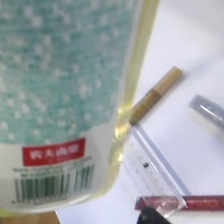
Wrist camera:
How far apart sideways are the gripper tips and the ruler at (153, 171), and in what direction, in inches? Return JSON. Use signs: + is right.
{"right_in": 3.9}
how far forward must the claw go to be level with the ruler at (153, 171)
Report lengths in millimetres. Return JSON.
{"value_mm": 198}
